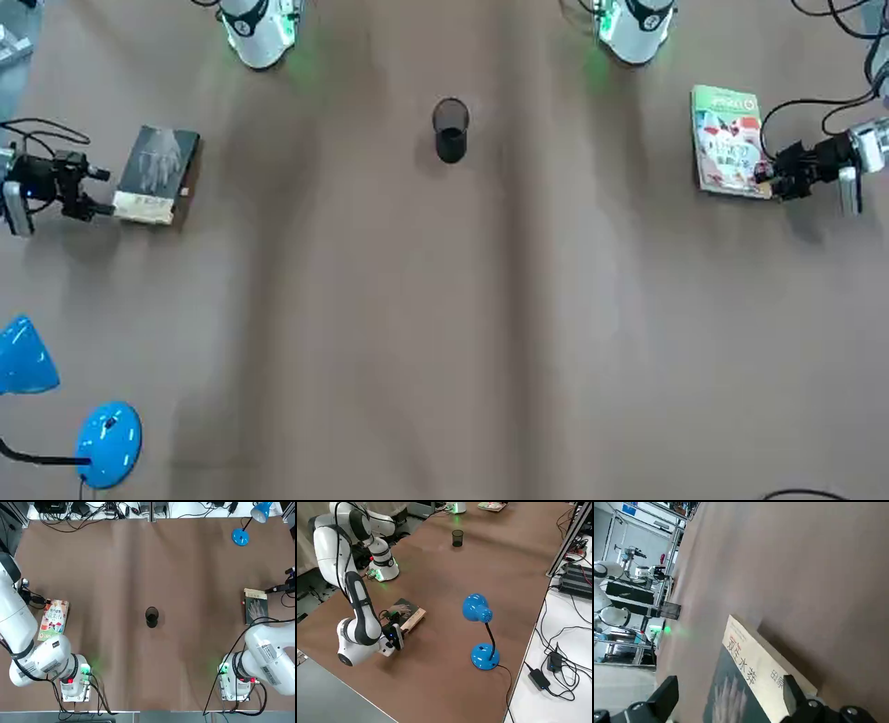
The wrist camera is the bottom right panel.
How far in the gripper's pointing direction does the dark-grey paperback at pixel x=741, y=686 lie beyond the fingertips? Roughly 77 millimeters.
